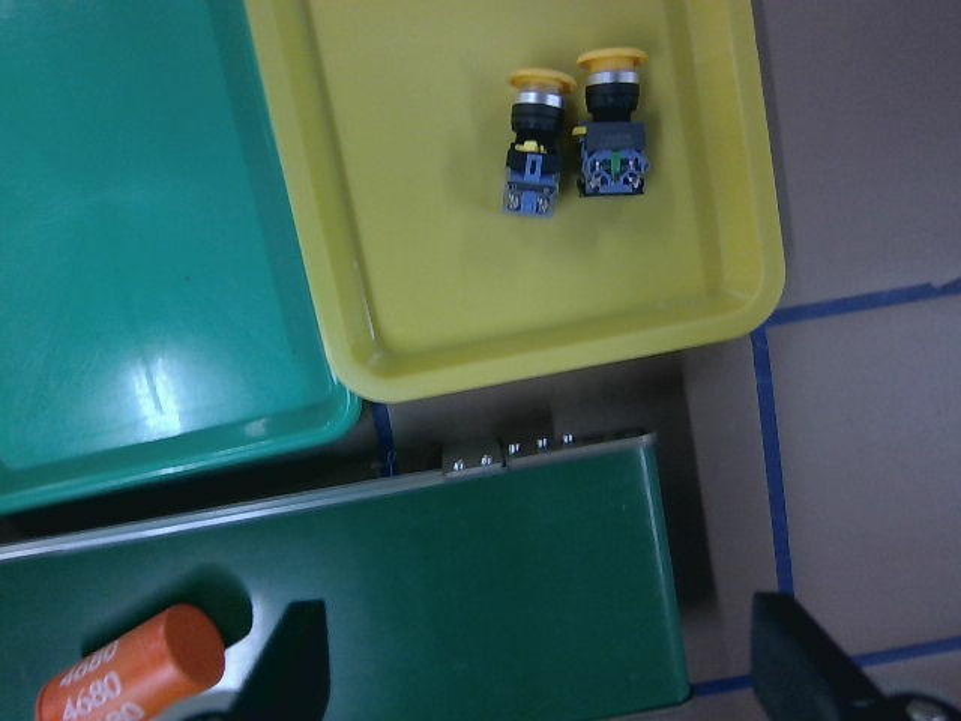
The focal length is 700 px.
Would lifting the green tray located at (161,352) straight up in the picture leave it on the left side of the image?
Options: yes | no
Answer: yes
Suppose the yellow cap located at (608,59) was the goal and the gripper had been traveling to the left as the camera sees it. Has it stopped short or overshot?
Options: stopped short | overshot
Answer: overshot
